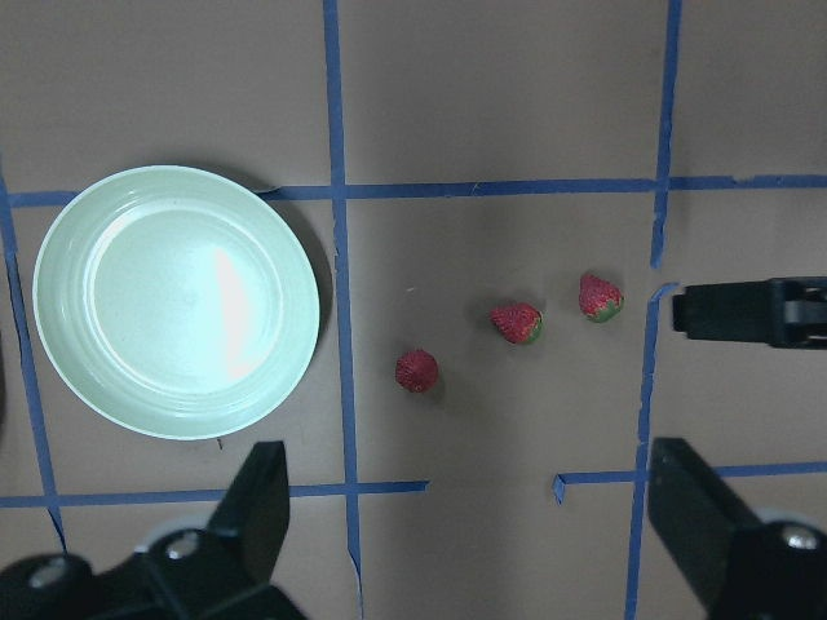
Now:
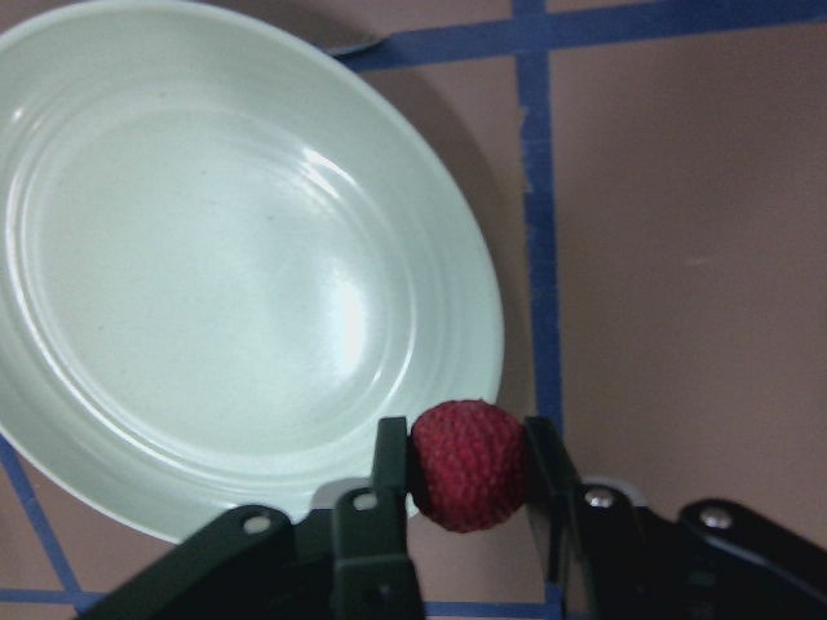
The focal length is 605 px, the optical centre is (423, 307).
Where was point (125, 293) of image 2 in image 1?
[136, 293]
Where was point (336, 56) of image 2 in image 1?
[256, 193]
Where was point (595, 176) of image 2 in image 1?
[365, 251]
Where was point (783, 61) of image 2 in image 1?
[436, 211]
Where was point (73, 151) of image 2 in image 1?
[125, 222]
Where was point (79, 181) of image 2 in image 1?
[125, 236]
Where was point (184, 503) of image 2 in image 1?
[148, 412]
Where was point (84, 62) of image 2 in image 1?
[144, 185]
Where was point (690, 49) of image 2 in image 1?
[400, 203]
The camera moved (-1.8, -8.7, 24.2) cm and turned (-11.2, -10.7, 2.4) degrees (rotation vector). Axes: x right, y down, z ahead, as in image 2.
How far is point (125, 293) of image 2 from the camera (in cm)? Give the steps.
In image 1: (136, 293)
Lens distortion: small
Without the rotation = (136, 293) rotated by (11.2, 10.7, -2.4) degrees = (258, 187)
Shift in x = 258 − 125 = 133 px
Pixels from centre = 258 − 423 = -165 px
Depth = (focal length × move right − pixels from centre × move ahead) / shift = (605 × (-1.8) − (-165) × 24.2) / 133 = (-1089 − (-3993)) / 133 = 2904 / 133 = 21.8 cm
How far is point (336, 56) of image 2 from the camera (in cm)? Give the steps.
In image 1: (256, 193)
Lens distortion: small
Without the rotation = (256, 193) rotated by (11.2, 10.7, -2.4) degrees = (360, 75)
Shift in x = 360 − 336 = 24 px
Pixels from centre = 360 − 423 = -63 px
Depth = (focal length × move right − pixels from centre × move ahead) / shift = (605 × (-1.8) − (-63) × 24.2) / 24 = (-1089 − (-1524.6)) / 24 = 435.6 / 24 = 18.2 cm
